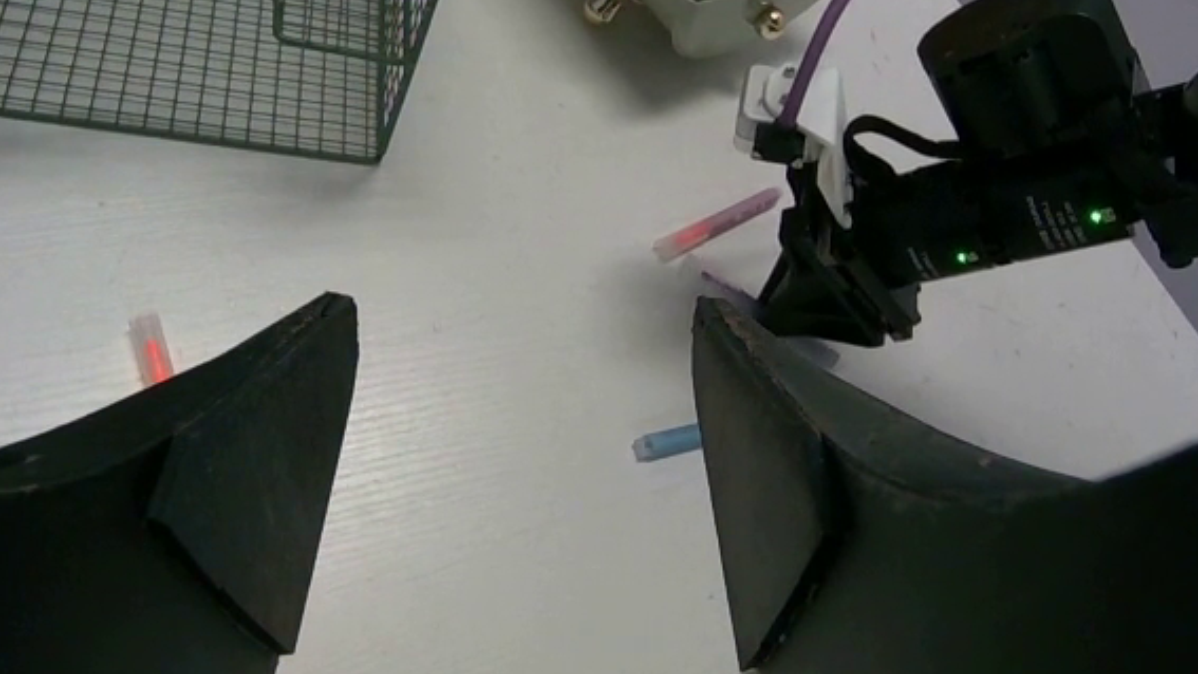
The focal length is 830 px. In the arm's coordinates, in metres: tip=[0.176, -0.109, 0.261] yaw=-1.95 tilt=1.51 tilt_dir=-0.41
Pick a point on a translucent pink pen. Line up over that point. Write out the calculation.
Translucent pink pen: at (696, 235)
Spot straight below the gripper: (295, 589)
Offset right in the image ~ 0.208 m
Offset up in the image ~ 0.225 m
Image right, in the arm's axes = (cos(yaw), sin(yaw)) = (cos(-1.95), sin(-1.95)) = (-0.370, -0.929)
Image up, in the arm's axes = (-sin(yaw), cos(yaw)) = (0.929, -0.370)
Move = offset right * image right + offset up * image up = 0.208 * (-0.370, -0.929) + 0.225 * (0.929, -0.370) = (0.132, -0.276) m
Goal = tip + move = (0.176, -0.109) + (0.132, -0.276) = (0.308, -0.385) m
Length of the move = sqrt(0.132**2 + (-0.276)**2) = 0.306 m
Already lined up (within 0.02 m)? 0.306 >= 0.02, so no
